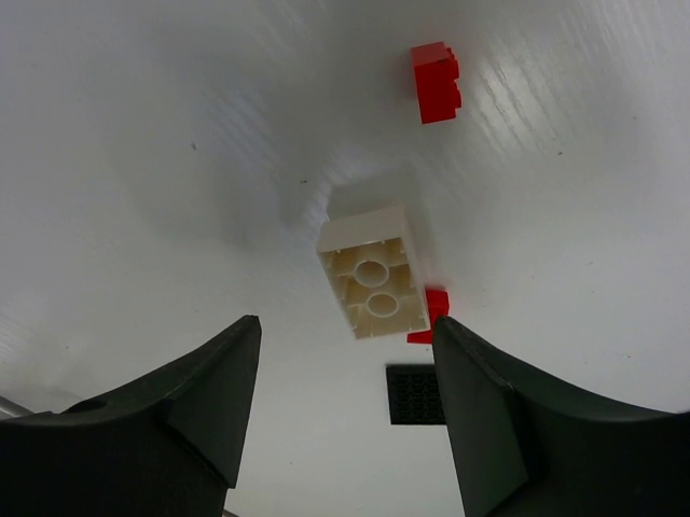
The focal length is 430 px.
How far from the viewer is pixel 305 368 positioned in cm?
22.4

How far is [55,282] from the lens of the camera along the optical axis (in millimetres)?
200

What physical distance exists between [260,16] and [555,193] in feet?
0.376

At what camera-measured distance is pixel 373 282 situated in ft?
0.511

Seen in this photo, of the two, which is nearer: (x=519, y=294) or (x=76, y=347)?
(x=519, y=294)

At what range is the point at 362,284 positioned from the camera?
0.158 meters

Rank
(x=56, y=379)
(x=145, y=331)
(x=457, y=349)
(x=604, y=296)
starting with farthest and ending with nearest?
(x=56, y=379), (x=145, y=331), (x=604, y=296), (x=457, y=349)

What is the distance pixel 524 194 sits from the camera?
6.03 inches

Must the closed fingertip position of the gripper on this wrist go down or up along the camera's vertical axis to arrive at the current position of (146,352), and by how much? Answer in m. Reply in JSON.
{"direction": "down", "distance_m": 0.026}

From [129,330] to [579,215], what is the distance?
0.702 feet

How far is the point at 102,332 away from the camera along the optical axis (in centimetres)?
21.9

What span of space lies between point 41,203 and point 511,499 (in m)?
0.196

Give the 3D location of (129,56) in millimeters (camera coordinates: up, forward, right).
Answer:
(67, 135, -72)

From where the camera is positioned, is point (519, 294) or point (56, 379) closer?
point (519, 294)

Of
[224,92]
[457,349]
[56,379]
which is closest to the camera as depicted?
[457,349]

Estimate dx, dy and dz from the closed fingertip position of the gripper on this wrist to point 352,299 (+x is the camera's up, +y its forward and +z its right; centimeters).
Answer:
(0.8, 1.5, 0.2)

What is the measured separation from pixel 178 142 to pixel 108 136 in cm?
2.6

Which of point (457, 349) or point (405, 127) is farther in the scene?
point (405, 127)

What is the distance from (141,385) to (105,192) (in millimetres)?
110

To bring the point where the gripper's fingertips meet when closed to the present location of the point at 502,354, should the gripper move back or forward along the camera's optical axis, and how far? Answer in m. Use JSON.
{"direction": "back", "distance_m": 0.043}

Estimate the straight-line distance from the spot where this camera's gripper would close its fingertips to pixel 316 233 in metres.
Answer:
0.042

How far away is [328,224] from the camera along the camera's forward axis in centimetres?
16.1

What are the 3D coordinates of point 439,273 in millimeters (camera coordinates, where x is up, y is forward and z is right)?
(-4, 178, 36)

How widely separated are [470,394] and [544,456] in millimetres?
39

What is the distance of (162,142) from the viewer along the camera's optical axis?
0.152 metres

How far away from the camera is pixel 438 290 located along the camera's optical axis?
184mm

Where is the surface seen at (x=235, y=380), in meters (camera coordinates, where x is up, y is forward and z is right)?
(-0.033, 0.118, -0.033)
